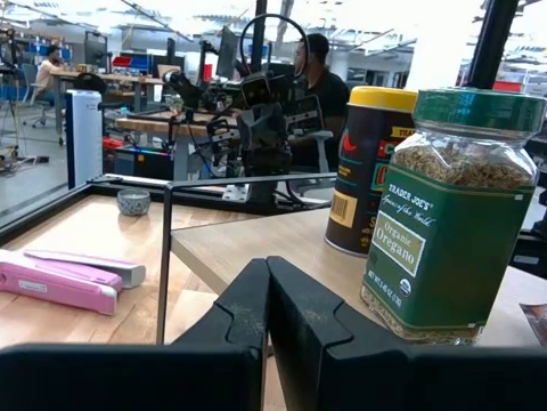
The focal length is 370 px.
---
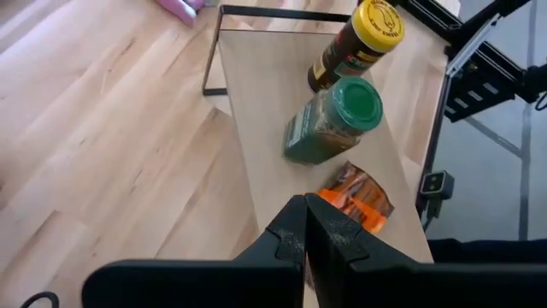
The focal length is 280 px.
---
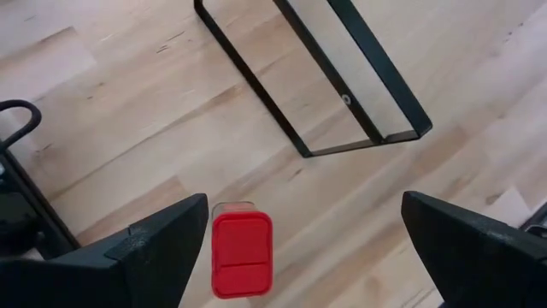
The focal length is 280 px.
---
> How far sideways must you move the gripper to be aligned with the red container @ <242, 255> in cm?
3.6 centimeters left
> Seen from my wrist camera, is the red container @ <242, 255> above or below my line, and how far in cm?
9.0 centimeters down
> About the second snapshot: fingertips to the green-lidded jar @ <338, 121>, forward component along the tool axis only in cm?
roughly 12.5 centimeters
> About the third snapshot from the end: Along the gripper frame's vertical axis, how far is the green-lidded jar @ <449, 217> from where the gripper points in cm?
0.1 centimeters up
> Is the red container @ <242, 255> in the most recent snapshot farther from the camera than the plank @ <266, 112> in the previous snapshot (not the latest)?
no
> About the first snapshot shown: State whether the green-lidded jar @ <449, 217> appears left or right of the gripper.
right
